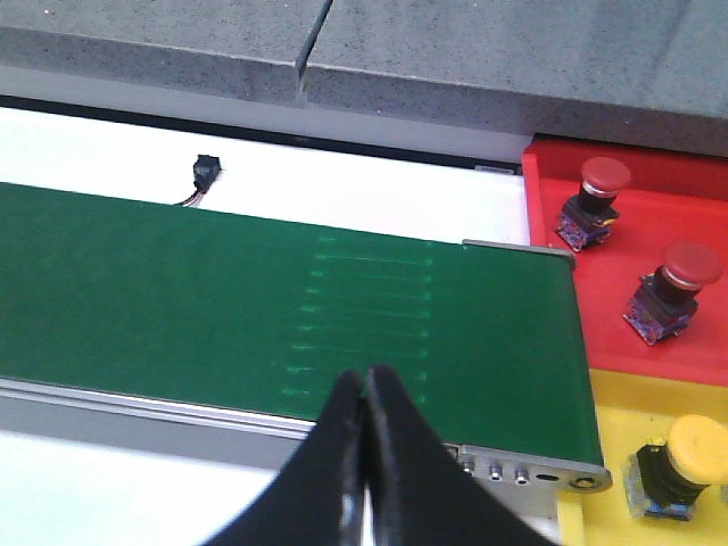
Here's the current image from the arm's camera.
**Question:** what in-plane offset gets the end effector aligned with the yellow button seen at 696,437 in the wrist cam view
Use a full sentence.
**Answer:** The alignment correction needed for the yellow button seen at 696,437 in the gripper's own frame is 17cm right and 12cm down.

**Question:** Are my fingertips within 60cm of the yellow tray seen at 638,406? Answer yes or no.
**Answer:** yes

**Question:** What is the remaining forward travel for the fingers to reach the red button seen at 605,173? Use a full sentence.
**Answer:** The red button seen at 605,173 lies ahead of the gripper tips, along the gripper axis, by 34cm.

**Question:** Ignoring left-right and up-down, how far ahead of the fingers along the gripper's pointing direction is the yellow button seen at 696,437? Use a full sentence.
**Answer:** Ignoring sideways offset, the yellow button seen at 696,437 is ahead of the fingertips along the tool axis by 15cm.

**Question:** is the red button seen at 605,173 more right than the gripper fingers
Answer yes or no.
**Answer:** yes

